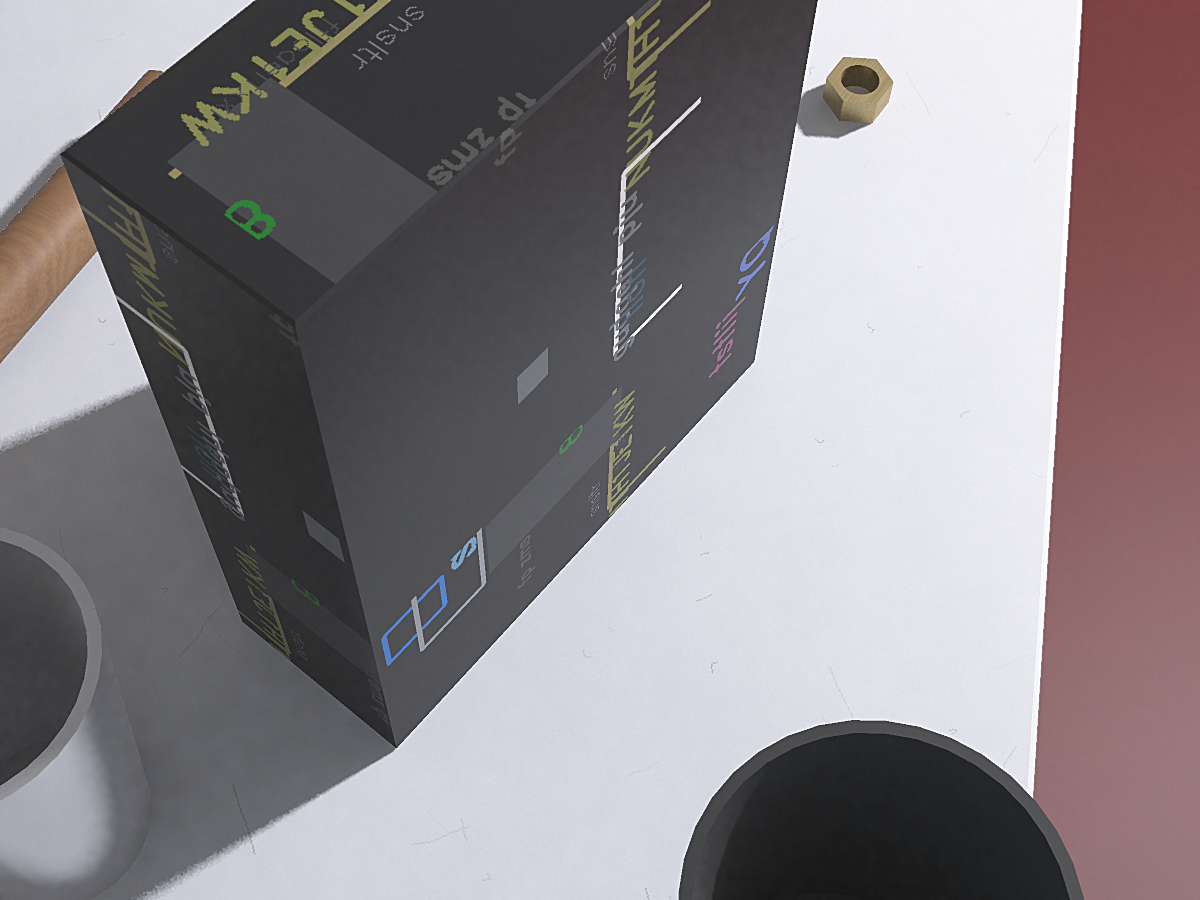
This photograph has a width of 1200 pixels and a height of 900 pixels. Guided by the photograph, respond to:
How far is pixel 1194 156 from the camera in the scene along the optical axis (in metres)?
1.719

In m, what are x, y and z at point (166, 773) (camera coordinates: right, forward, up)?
(-0.115, 0.459, -0.086)

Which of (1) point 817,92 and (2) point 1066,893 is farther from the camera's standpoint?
(1) point 817,92

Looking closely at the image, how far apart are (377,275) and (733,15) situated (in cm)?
10.8

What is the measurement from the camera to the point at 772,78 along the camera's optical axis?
0.400 meters

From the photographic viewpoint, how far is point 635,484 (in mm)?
499

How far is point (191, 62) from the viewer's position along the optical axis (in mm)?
316

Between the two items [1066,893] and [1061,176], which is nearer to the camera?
[1066,893]

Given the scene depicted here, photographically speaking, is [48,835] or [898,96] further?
[898,96]

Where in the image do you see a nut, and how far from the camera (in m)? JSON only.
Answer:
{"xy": [860, 77], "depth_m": 0.579}

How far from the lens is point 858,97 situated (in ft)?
1.860

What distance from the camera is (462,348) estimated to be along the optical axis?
13.67 inches

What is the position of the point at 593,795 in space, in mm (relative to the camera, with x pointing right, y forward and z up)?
(-2, 458, -91)

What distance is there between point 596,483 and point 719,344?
2.16 inches

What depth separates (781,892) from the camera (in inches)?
17.16

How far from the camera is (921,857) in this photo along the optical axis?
41.2cm

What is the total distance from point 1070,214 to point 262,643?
4.437ft

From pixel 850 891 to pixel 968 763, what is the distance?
7.9cm
